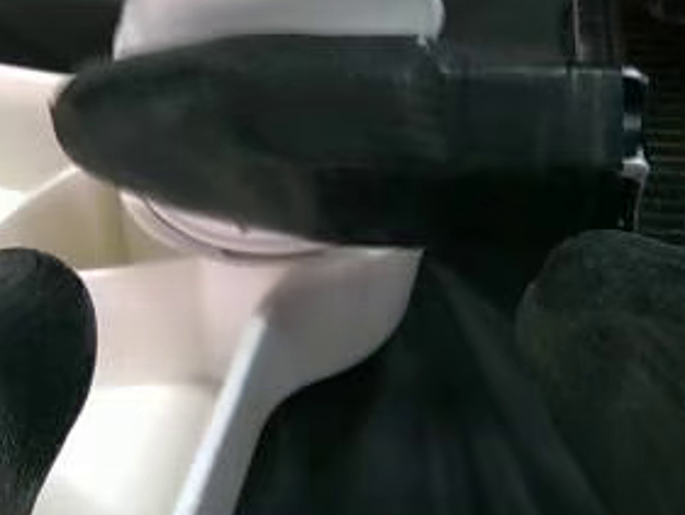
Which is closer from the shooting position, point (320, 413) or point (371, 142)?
point (371, 142)

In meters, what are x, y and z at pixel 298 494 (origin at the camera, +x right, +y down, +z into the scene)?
(-0.007, 0.035, 0.150)

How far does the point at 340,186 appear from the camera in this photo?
0.10m

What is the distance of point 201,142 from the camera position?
104 millimetres

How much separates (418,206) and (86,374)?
38mm

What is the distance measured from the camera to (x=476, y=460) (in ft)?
0.51

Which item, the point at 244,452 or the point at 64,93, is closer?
the point at 64,93

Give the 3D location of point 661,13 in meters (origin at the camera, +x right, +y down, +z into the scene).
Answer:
(0.036, -0.028, 0.117)

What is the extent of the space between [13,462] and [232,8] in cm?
5.8

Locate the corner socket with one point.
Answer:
[274,242]

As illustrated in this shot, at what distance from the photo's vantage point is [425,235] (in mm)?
107

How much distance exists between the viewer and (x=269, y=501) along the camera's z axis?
0.15 metres

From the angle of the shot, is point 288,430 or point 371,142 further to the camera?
point 288,430

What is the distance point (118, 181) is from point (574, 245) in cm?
5.1

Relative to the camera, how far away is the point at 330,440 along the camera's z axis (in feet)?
0.51

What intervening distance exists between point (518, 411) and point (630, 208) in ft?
0.20

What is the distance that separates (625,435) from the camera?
0.08 meters

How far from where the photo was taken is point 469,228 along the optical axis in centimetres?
10.6
